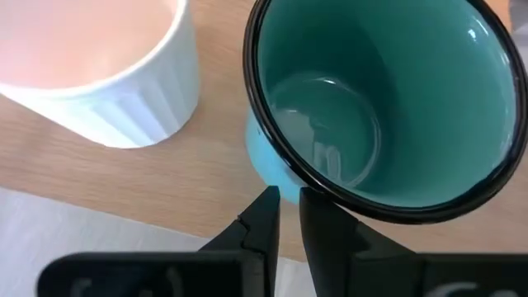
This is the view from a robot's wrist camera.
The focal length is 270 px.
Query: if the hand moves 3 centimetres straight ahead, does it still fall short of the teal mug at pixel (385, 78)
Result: Yes.
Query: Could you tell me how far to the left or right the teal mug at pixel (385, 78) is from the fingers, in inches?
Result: right by 2
